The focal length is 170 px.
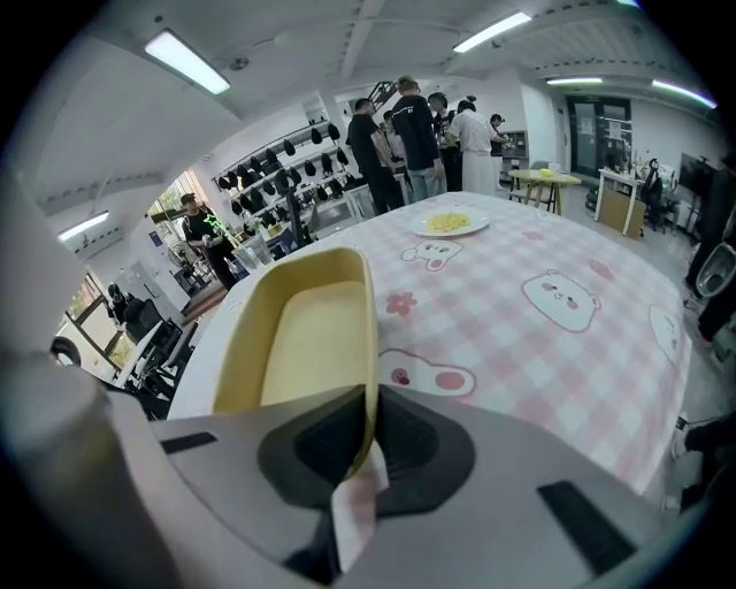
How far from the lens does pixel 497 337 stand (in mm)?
132

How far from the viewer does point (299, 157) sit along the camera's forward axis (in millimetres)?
2291

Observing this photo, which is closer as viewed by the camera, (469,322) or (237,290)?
(469,322)

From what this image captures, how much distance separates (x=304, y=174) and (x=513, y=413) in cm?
324.4

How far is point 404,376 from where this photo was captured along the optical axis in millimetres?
137

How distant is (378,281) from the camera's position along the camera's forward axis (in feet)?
0.81

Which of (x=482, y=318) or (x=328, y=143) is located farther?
(x=328, y=143)

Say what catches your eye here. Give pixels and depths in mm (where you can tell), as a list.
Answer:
- plate (449, 222): 308 mm
- yellow container (301, 335)

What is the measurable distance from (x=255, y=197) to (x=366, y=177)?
5.967 feet

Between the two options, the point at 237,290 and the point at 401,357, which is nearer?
the point at 401,357

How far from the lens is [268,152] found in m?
1.91

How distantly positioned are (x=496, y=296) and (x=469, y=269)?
5.5 cm

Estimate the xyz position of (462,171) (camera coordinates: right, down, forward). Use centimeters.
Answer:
(104.0, -143.4, 156.5)

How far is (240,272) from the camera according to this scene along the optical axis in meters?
1.79

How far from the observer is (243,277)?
6.017 ft

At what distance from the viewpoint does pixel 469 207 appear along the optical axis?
35.1 centimetres

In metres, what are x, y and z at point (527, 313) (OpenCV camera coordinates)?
(0.152, 0.014, 0.134)

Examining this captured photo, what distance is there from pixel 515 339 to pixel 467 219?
0.27 metres
